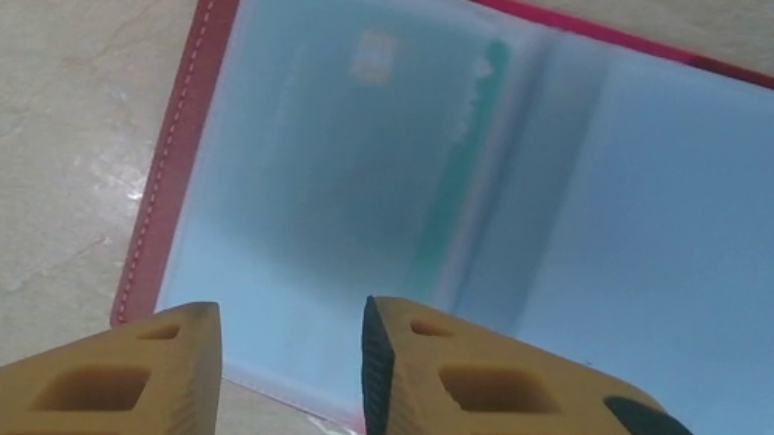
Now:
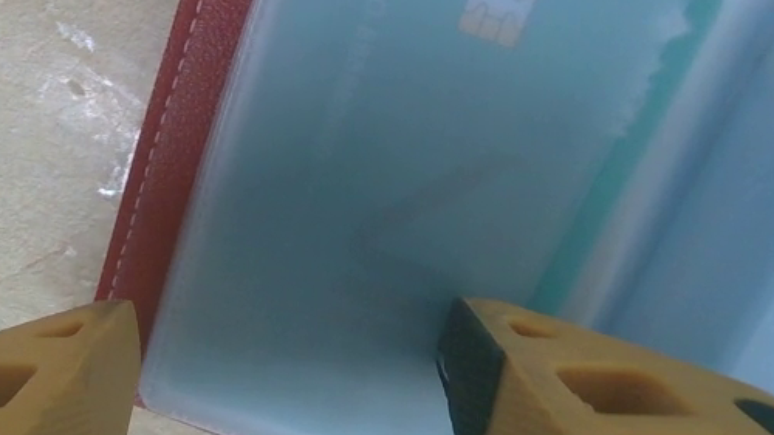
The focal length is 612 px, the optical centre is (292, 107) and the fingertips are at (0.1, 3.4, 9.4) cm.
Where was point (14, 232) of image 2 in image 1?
[69, 229]
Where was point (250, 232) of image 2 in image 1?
[223, 216]
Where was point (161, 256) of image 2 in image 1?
[167, 239]
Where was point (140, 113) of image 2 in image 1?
[153, 141]
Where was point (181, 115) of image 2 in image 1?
[180, 140]
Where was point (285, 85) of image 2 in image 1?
[243, 117]
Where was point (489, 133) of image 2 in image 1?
[374, 142]
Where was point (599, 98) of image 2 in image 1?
[442, 117]
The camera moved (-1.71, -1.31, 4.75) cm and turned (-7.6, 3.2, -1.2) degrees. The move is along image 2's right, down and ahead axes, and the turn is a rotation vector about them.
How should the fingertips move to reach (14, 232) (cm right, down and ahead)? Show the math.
Same point in image 1: (69, 229)
Lens distortion: small
With the camera's turn undone = (69, 229) rotated by (7.6, -3.2, 1.2) degrees = (32, 143)
Disparity in y = 143 - 232 = -89 px
Pixels from centre = 143 - 107 = 36 px
Depth = (focal length · move down - pixels from centre · move ahead) / disparity = (612 · (-1.31) - 36 · 4.75) / (-89) = (-801.72 - 171) / (-89) = -972.72 / (-89) = 10.9 cm
Right of the camera = (x - centre x) · depth / focal length = (14 - 292) · 10.9 / 612 = -5.0 cm
Down from the camera = (y - centre y) · depth / focal length = (232 - 107) · 10.9 / 612 = 2.2 cm
From the fingertips = (right, down, depth) - fingertips = (-5.0, 2.2, 10.9) - (0.1, 3.4, 9.4) = (-5.1, -1.2, 1.5) cm
Between the fingers? no
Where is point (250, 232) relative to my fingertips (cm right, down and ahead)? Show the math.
Same point in image 1: (223, 216)
Lens distortion: small
With the camera's turn undone = (223, 216) rotated by (7.6, -3.2, 1.2) degrees = (188, 132)
Disparity in y = 132 - 232 = -100 px
Pixels from centre = 132 - 107 = 25 px
Depth = (focal length · move down - pixels from centre · move ahead) / disparity = (612 · (-1.31) - 25 · 4.75) / (-100) = (-801.72 - 118.75) / (-100) = -920.47 / (-100) = 9.2 cm
Right of the camera = (x - centre x) · depth / focal length = (250 - 292) · 9.2 / 612 = -0.6 cm
Down from the camera = (y - centre y) · depth / focal length = (232 - 107) · 9.2 / 612 = 1.9 cm
From the fingertips = (right, down, depth) - fingertips = (-0.6, 1.9, 9.2) - (0.1, 3.4, 9.4) = (-0.7, -1.5, -0.2) cm
Between the fingers? maybe
